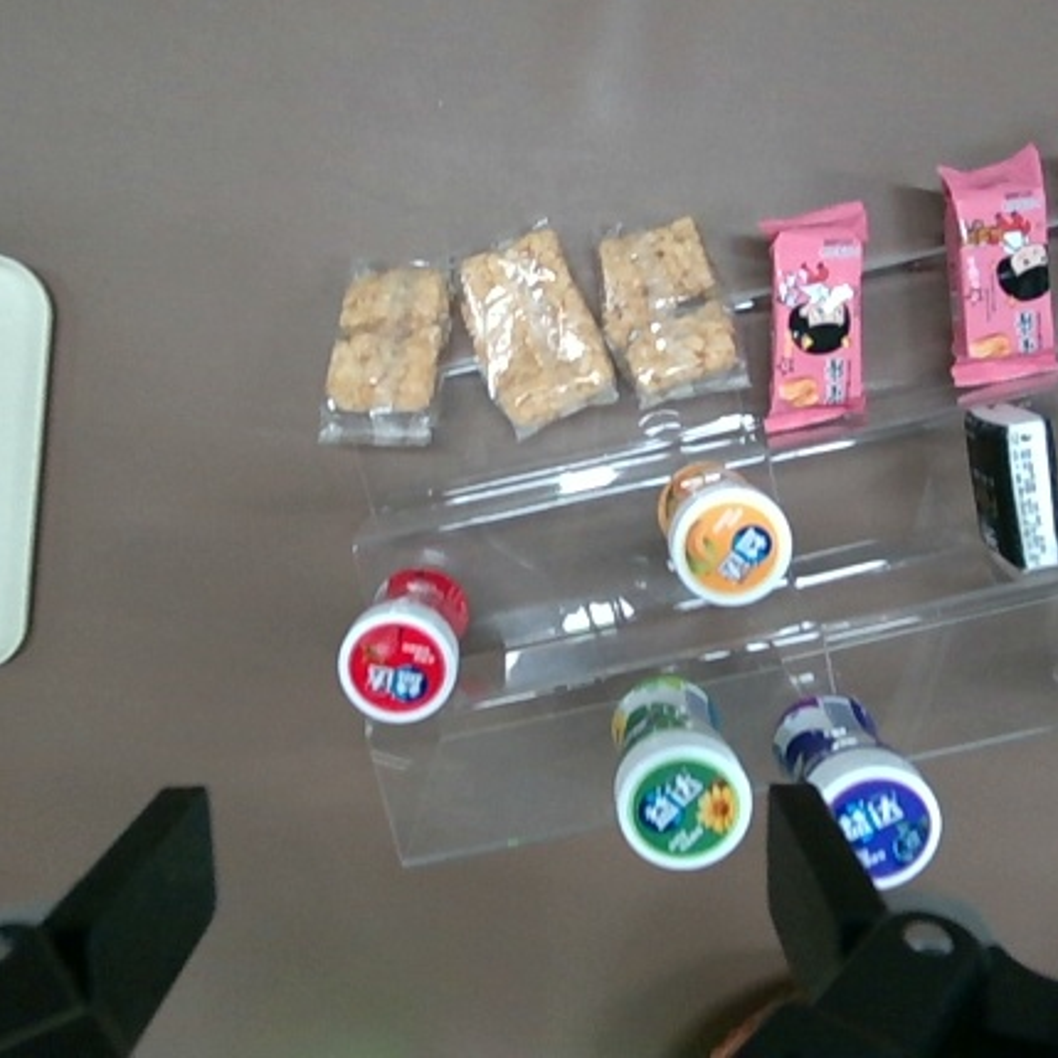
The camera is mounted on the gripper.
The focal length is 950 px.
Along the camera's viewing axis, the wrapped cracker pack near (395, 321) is 22 inches out.
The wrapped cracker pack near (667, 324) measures 3 inches across.
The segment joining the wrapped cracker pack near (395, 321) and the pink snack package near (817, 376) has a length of 9 inches.
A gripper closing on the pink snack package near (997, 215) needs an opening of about 2 inches.
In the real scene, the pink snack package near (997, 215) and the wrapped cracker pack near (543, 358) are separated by 10 inches, point to point.
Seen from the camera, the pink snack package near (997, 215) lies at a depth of 20 inches.
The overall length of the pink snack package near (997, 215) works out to 5 inches.
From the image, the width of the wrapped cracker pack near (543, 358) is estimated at 3 inches.
